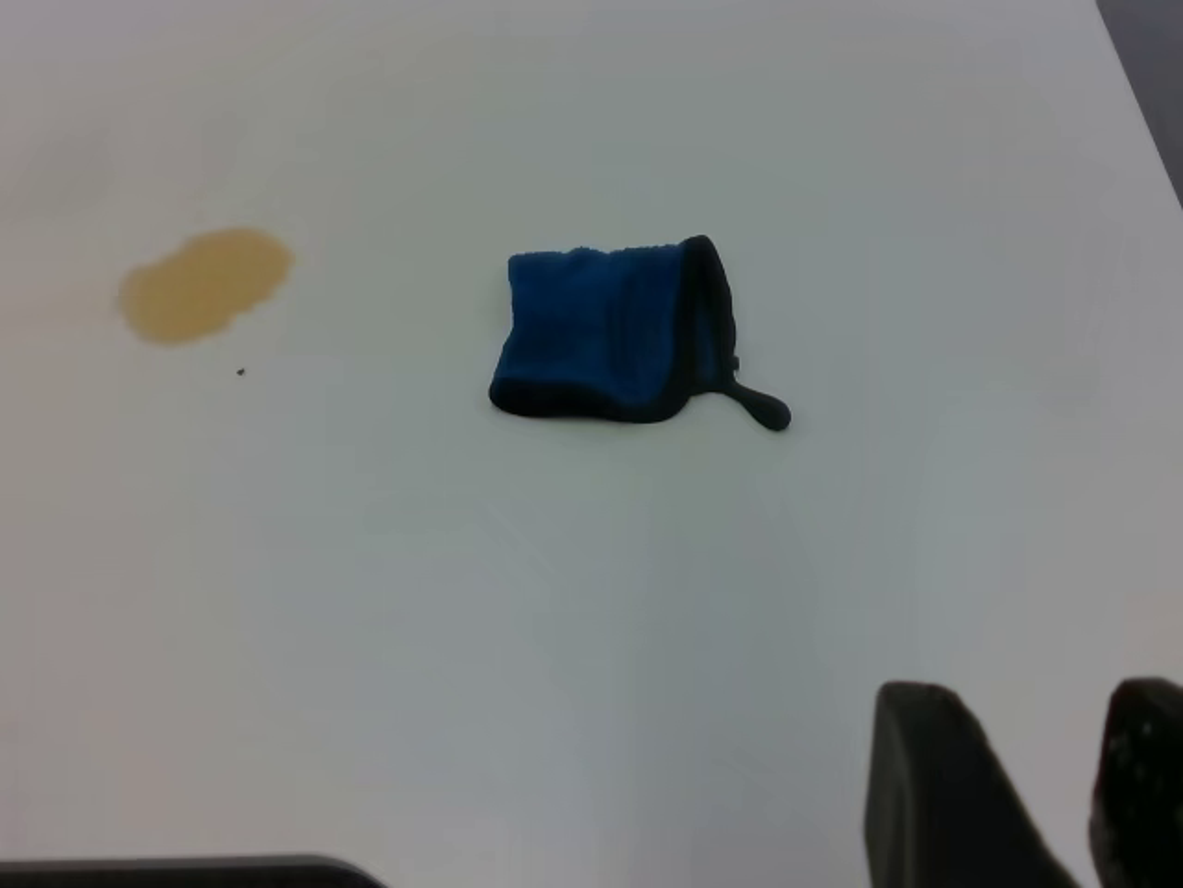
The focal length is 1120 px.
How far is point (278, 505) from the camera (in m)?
0.541
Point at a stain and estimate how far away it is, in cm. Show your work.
Location: (187, 296)
Endpoints: (130, 325), (282, 243)
Apparent size = √((282 − 130)² + (325 − 243)²) = 173 px
True size ≈ 9.2 cm
Depth = focal length × true size / apparent size = 1120 × 9.2 / 173 = 59.6 cm
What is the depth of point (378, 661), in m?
0.497
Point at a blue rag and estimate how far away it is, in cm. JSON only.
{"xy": [621, 333], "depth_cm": 57.6}
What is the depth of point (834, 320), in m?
0.596
